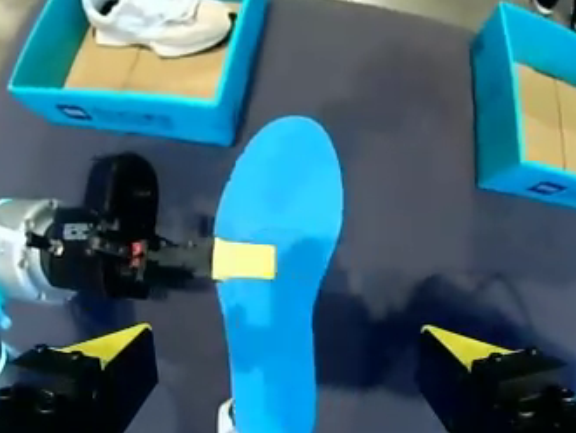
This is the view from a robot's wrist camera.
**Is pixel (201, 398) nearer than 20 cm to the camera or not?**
no

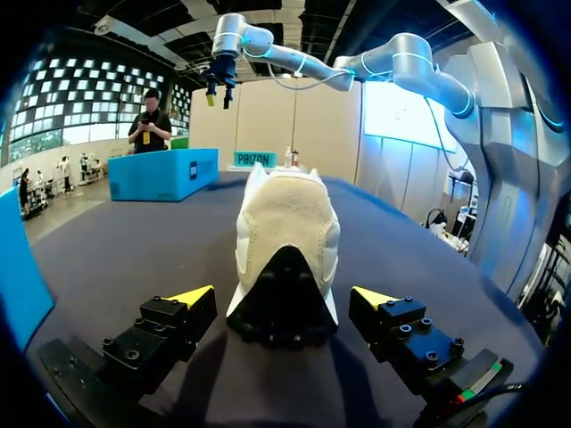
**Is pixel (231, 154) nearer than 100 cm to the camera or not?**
no

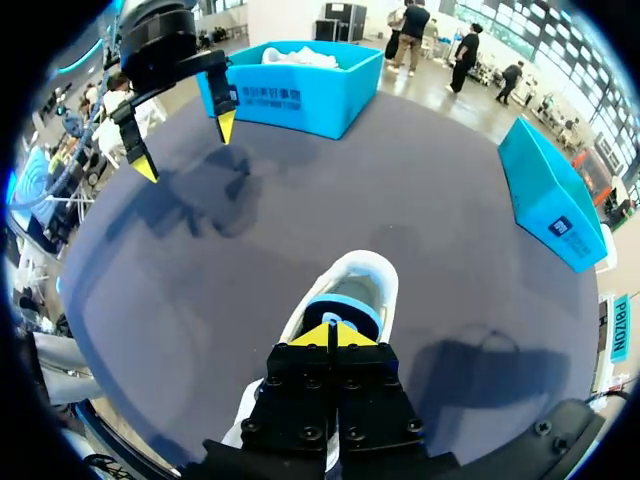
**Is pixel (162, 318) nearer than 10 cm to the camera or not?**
no

